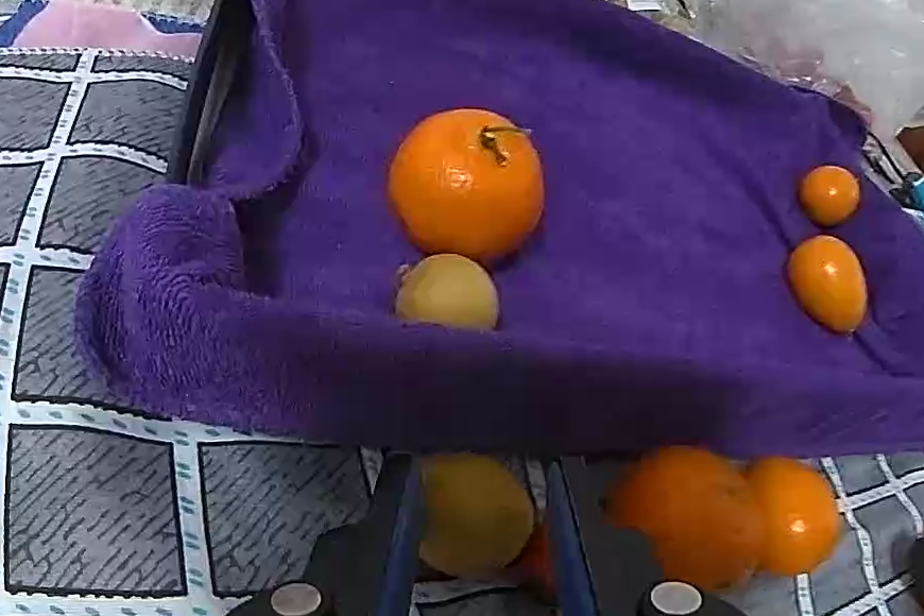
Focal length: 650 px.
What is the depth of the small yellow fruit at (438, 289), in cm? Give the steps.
Physical size ≈ 2.3 cm
Endpoints: (400, 284), (497, 297)
Apparent size = sqrt((497 - 400)^2 + (297 - 284)^2) = 98 px
Distance from the camera = focal length * physical size / apparent size = 650 * 2.3 / 98 = 15.3 cm
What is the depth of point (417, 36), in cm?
25.2
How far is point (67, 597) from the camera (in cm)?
9.5
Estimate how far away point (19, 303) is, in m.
0.120
